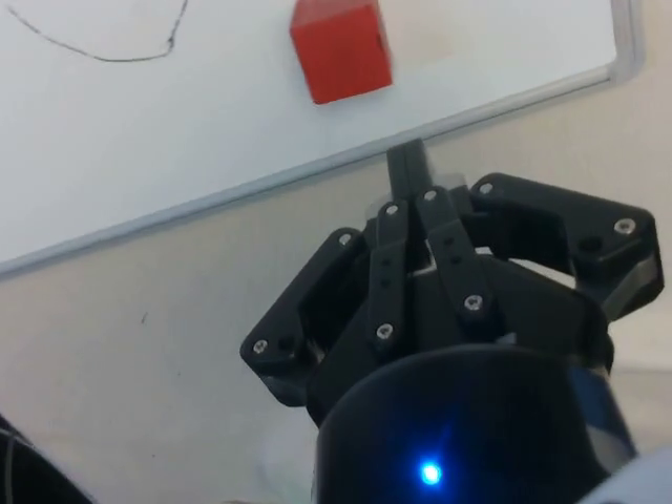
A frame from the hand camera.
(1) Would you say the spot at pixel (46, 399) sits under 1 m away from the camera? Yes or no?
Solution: Yes.
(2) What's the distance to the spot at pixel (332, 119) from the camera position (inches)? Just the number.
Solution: 17.6
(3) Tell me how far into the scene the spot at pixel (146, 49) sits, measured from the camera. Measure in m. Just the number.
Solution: 0.420
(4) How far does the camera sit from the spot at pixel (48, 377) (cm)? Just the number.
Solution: 64.5
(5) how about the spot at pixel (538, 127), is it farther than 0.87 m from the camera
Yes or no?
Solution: No.
